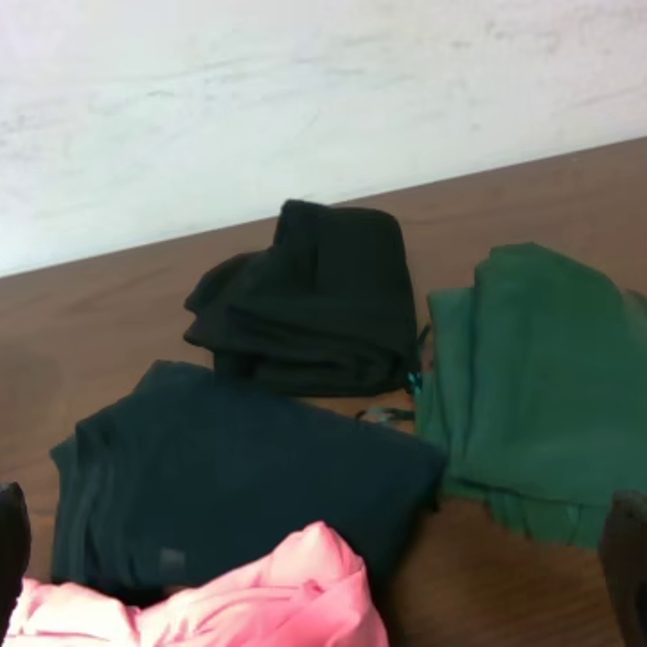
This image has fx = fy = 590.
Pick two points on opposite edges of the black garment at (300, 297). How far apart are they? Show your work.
True span: about 16.3 cm
Endpoints: (189, 297), (412, 297)
Apparent span = 412 - 189 = 223 px
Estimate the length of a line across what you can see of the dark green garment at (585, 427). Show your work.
True span: about 13.8 cm
Endpoints: (583, 545), (589, 268)
Apparent span = sqrt((589 - 583)^2 + (545 - 268)^2) = 277 px
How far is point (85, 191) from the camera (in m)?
0.58
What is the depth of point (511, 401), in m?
0.27
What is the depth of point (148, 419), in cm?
33.2
